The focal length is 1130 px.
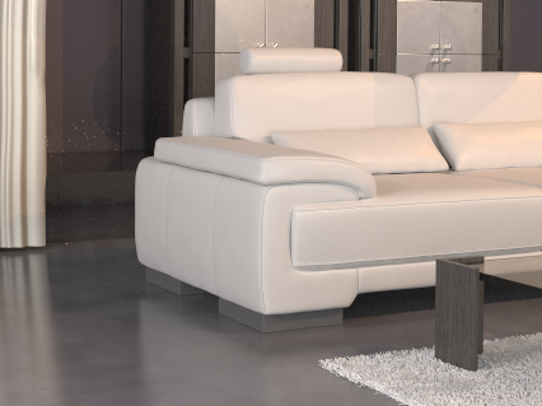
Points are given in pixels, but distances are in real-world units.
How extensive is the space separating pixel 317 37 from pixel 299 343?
3.14 meters

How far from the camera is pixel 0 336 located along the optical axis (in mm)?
3292

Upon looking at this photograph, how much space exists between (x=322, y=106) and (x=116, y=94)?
7.05 feet

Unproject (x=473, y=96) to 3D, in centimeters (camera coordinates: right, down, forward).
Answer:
(80, -43, 454)

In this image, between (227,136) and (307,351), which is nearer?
(307,351)

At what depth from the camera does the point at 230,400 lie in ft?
9.11

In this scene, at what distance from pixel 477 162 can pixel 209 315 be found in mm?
1312

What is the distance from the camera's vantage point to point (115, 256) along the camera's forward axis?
4.62m

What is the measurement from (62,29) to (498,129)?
97.6 inches

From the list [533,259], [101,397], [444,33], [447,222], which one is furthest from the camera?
[444,33]

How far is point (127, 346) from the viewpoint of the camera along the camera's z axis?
3.23 metres

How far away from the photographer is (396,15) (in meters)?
6.44

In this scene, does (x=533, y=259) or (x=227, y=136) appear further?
(x=227, y=136)

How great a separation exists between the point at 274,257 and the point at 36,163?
166 centimetres

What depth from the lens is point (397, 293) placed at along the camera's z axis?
4067mm

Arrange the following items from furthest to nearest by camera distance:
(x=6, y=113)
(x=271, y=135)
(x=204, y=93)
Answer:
(x=204, y=93), (x=6, y=113), (x=271, y=135)

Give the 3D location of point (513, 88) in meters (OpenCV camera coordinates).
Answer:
(0.97, -0.47, 4.65)

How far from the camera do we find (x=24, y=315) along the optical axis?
357 cm

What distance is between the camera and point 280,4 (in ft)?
19.8

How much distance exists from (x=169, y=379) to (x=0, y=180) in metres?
1.97

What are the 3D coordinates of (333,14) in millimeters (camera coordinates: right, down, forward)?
(353, -1050, 6298)

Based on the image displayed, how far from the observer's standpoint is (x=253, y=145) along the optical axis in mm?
3587

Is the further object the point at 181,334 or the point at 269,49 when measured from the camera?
the point at 269,49
